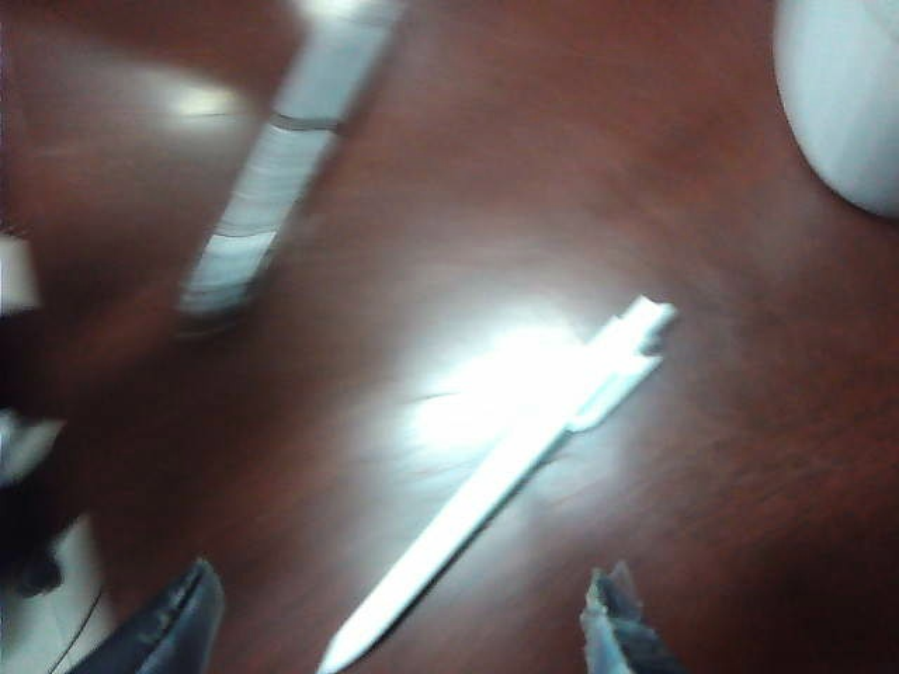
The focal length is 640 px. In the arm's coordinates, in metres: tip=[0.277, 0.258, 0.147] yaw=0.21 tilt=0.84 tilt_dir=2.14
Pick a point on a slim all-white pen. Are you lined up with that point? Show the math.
Slim all-white pen: pixel (492, 485)
Where the gripper would land if lowered vertically: (555, 535)
Offset right in the image ~ -0.019 m
Offset up in the image ~ 0.014 m
Image right, in the arm's axes = (cos(yaw), sin(yaw)) = (cos(0.21), sin(0.21)) = (0.978, 0.208)
Image up, in the arm's axes = (-sin(yaw), cos(yaw)) = (-0.208, 0.978)
Move = offset right * image right + offset up * image up = -0.019 * (0.978, 0.208) + 0.014 * (-0.208, 0.978) = (-0.021, 0.010) m
Target = tip + move = (0.277, 0.258) + (-0.021, 0.010) = (0.256, 0.268) m
Distance to move = sqrt((-0.021)**2 + 0.010**2) = 0.023 m
Lined up (within 0.02 m)? 0.023 >= 0.02, so no
